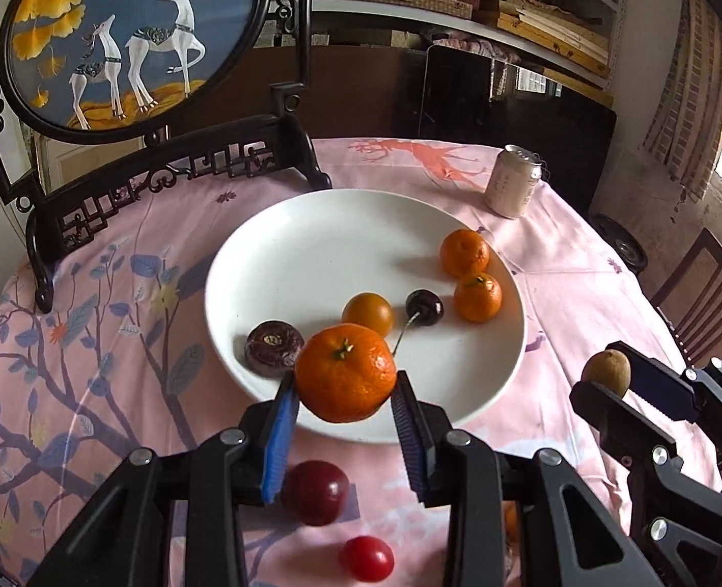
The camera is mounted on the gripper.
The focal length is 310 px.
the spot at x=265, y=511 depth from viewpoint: 14.8 centimeters
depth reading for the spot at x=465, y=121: 94.8 centimeters
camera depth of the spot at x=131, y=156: 25.7 centimeters
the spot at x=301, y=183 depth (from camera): 39.1 centimeters
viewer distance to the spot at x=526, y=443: 19.2 centimeters
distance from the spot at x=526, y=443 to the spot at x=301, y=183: 38.4 centimeters
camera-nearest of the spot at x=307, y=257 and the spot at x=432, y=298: The spot at x=432, y=298
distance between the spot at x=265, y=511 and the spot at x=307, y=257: 21.6 centimeters
